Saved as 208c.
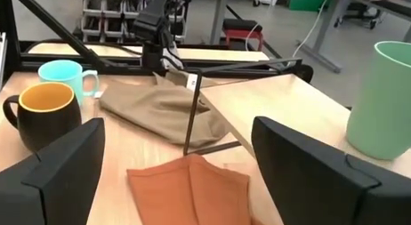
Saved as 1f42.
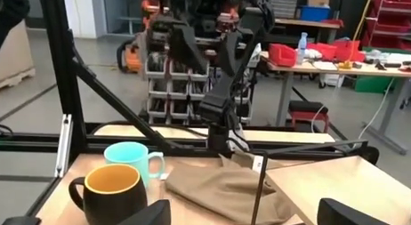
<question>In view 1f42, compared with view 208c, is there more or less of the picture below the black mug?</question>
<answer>less</answer>
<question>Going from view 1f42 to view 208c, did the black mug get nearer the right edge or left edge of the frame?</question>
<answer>left edge</answer>
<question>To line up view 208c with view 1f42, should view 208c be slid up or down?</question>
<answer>down</answer>
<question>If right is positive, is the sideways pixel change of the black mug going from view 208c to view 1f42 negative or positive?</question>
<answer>positive</answer>
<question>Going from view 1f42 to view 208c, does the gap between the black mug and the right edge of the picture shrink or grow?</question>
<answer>grow</answer>
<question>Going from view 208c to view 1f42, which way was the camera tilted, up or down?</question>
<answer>up</answer>
